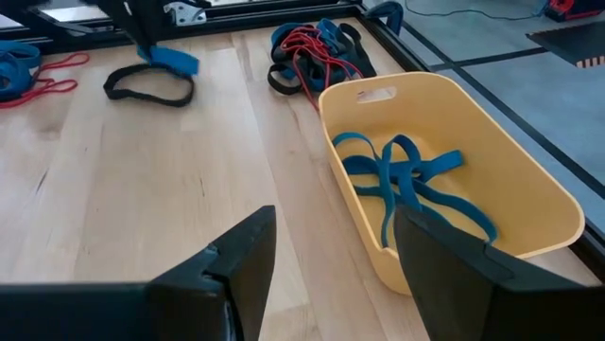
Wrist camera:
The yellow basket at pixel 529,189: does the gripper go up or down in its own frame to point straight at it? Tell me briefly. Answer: Move the gripper down.
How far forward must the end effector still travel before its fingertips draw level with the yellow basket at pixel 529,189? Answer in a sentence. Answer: In the pointing direction, the distance still to close between the jaws and the yellow basket at pixel 529,189 is 0.126 meters.
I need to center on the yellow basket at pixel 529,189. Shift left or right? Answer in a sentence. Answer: For alignment with the yellow basket at pixel 529,189, the direction of travel is right.
